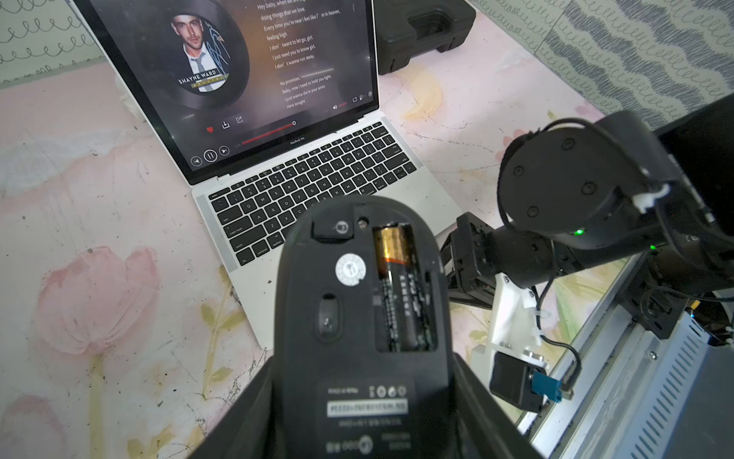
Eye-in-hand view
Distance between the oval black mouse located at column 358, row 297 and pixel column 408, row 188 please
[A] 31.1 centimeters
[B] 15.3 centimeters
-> A
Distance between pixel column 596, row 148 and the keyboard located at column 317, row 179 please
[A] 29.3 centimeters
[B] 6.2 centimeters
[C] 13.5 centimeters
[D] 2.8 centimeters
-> A
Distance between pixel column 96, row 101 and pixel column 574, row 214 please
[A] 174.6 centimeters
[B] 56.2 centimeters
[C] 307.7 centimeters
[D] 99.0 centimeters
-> B
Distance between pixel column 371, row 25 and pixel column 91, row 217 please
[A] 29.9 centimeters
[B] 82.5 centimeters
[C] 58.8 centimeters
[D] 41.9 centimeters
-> D
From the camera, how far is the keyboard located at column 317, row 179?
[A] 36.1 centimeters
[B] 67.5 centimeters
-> A
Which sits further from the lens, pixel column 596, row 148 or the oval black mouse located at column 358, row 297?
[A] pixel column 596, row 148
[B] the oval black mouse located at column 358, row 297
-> A
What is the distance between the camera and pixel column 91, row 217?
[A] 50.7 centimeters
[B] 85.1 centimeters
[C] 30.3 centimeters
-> C
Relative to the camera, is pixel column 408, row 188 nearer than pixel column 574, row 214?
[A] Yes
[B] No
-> B
